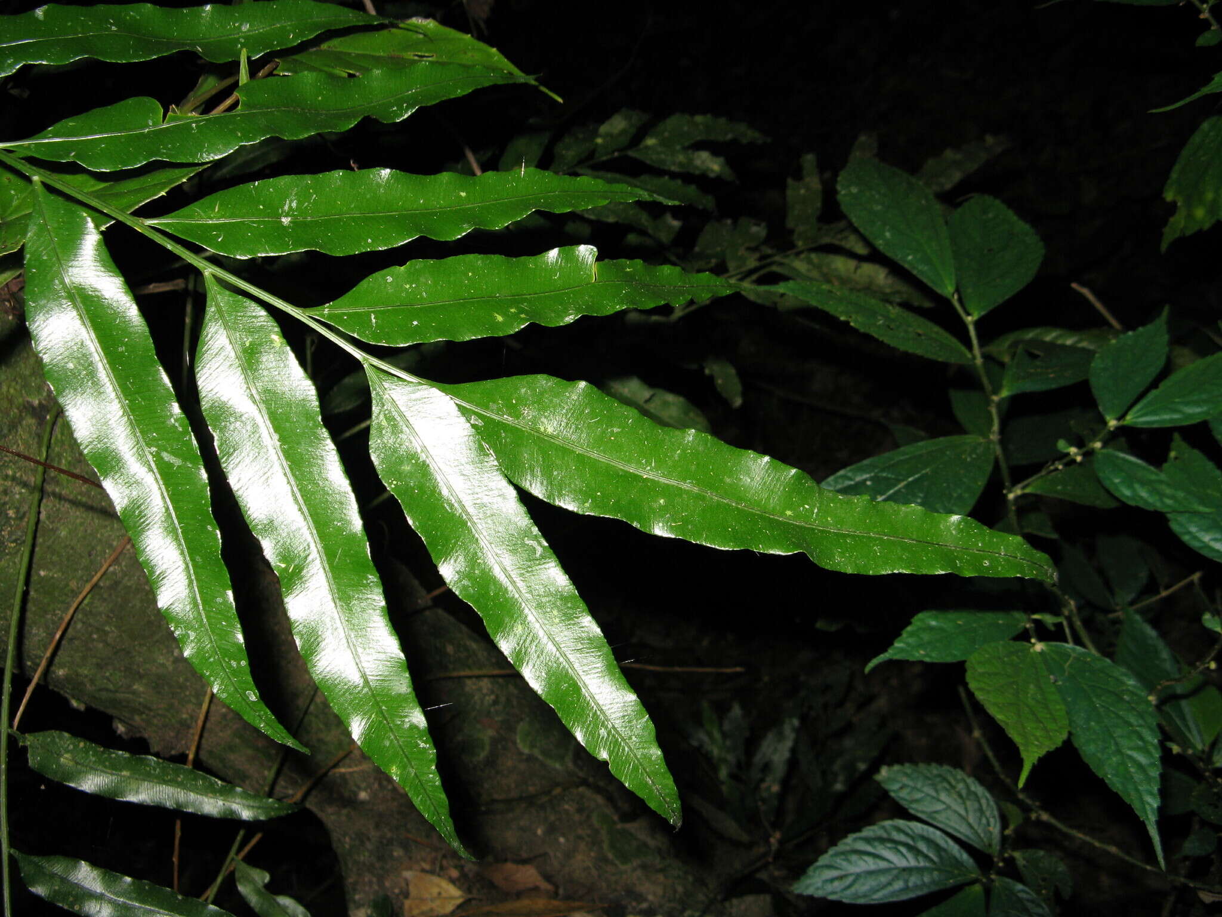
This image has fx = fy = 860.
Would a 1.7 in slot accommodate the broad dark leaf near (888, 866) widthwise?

Yes

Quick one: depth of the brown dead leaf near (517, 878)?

Roughly 11.0 in

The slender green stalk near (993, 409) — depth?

Roughly 10.2 in

